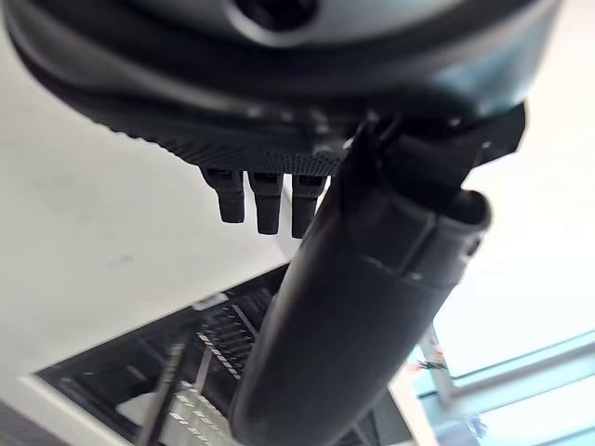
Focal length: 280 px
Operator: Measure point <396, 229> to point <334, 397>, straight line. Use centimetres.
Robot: 4.7 cm
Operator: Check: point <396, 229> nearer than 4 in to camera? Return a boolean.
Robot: true
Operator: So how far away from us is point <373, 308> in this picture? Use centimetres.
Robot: 6.0 cm
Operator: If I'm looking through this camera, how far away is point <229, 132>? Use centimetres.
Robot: 5.6 cm
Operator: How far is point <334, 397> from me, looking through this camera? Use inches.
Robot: 2.8 in
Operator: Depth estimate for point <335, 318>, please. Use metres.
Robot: 0.063 m
